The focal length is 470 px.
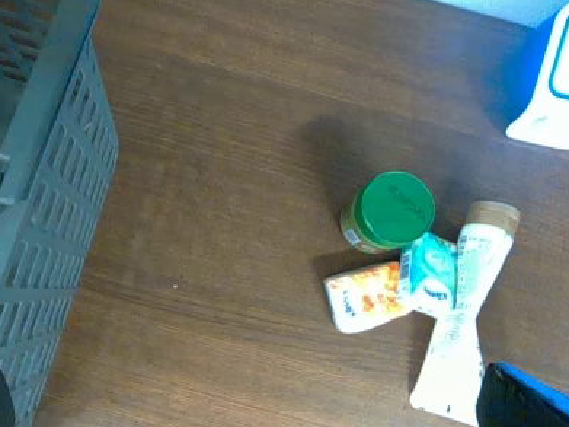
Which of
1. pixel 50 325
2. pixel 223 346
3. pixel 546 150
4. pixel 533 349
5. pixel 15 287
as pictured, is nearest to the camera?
pixel 15 287

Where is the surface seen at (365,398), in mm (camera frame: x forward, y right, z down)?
(474, 81, 185)

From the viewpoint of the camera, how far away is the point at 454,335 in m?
0.467

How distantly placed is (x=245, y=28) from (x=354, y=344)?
1.197 feet

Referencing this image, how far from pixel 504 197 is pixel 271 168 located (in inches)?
10.11

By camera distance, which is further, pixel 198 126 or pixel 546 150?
pixel 546 150

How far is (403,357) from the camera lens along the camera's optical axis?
487mm

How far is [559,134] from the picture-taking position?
0.524 metres

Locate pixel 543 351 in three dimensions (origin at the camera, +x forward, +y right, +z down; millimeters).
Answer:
(505, 268, 144)

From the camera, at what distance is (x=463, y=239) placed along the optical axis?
488mm

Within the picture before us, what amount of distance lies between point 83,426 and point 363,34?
511 mm

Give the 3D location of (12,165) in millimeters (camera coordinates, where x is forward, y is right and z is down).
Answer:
(203, -122, -22)

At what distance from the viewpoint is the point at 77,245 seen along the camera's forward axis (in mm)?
398

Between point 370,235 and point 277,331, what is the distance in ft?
0.451

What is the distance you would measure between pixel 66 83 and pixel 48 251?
0.452ft

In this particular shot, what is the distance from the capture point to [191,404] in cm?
45.3

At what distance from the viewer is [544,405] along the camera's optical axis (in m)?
0.077

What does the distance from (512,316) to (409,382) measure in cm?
13.1

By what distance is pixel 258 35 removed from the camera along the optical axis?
0.537 m

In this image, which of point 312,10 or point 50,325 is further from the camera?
point 312,10

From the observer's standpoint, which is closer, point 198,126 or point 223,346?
point 223,346

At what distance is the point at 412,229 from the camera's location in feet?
1.406

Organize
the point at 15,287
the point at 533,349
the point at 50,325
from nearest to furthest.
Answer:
the point at 15,287, the point at 50,325, the point at 533,349
